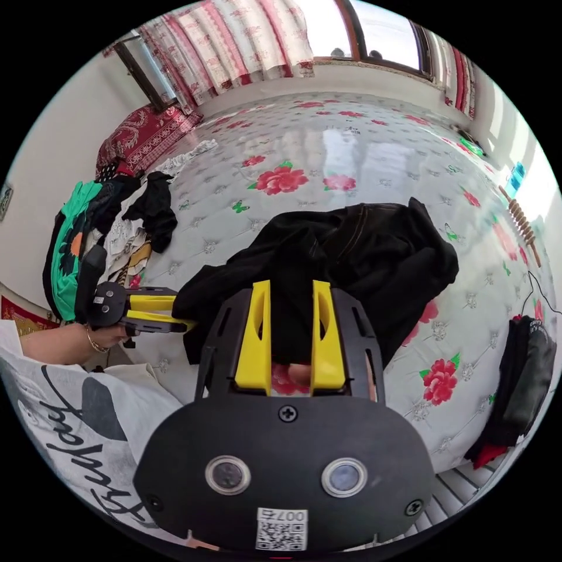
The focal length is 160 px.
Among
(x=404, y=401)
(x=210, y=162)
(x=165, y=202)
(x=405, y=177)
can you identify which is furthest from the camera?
(x=210, y=162)

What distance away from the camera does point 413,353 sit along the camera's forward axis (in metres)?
0.199

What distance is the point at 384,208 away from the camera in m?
0.222

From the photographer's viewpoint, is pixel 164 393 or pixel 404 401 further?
pixel 164 393

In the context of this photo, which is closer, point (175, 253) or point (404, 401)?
point (404, 401)

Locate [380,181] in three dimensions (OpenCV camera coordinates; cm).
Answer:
(26.7, -27.9, 33.6)

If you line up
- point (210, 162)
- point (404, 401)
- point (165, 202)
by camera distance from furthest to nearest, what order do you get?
point (210, 162) → point (165, 202) → point (404, 401)

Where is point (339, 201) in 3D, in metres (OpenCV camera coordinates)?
(0.137, -0.196, 0.334)

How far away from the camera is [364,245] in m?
0.215

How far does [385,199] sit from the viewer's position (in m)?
0.311

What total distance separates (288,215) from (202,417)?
327 mm

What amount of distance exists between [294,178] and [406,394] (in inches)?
21.06

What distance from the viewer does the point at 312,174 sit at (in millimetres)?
388

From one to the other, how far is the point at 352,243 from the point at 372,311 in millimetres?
98

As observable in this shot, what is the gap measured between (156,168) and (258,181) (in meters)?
0.946

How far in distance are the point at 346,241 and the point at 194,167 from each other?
0.798 metres

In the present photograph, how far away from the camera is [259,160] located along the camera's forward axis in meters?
0.472

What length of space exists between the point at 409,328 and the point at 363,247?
0.143 metres

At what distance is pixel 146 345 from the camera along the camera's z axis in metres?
0.306

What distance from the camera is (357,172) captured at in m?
0.362

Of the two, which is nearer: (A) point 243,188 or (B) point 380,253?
(B) point 380,253

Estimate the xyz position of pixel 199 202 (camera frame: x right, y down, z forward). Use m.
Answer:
(-0.253, -0.265, 0.448)

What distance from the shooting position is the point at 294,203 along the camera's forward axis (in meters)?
0.356
